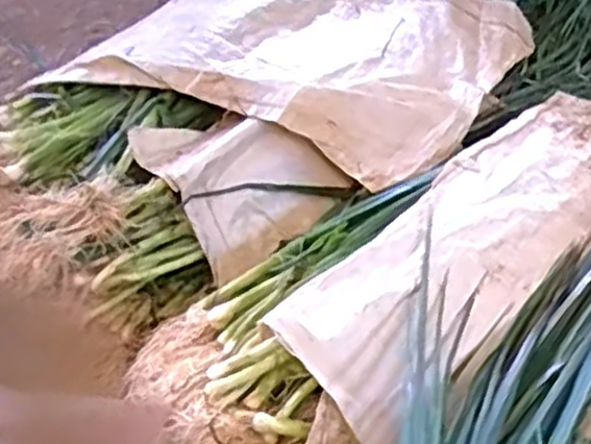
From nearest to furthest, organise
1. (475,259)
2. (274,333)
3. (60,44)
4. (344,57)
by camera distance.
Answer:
(274,333)
(475,259)
(344,57)
(60,44)

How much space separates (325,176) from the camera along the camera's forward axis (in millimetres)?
932

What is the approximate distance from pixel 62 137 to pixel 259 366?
1.429ft

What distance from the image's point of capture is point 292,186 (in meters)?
0.927

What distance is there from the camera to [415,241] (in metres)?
0.724

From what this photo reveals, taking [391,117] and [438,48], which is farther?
[438,48]

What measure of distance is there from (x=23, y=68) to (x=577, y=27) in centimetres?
84.9

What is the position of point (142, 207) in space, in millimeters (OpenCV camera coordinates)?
(-172, -15, 880)

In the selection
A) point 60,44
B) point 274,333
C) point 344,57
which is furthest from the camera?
point 60,44

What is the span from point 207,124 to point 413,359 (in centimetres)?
46.5

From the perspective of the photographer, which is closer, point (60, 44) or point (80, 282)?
point (80, 282)

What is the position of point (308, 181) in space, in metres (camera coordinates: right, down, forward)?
(0.015, -0.048, 0.926)

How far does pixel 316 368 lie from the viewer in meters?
0.642

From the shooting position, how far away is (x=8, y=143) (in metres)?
0.932

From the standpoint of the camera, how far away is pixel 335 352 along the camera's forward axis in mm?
651

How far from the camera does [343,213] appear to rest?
0.862m

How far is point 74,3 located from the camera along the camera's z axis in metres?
1.266

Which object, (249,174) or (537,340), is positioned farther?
(249,174)

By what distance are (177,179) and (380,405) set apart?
0.363m

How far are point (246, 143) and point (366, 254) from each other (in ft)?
0.886

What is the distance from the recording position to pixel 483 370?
679mm

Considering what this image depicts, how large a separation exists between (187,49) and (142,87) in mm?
99

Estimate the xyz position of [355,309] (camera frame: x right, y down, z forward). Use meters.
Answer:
(0.054, 0.077, 0.675)
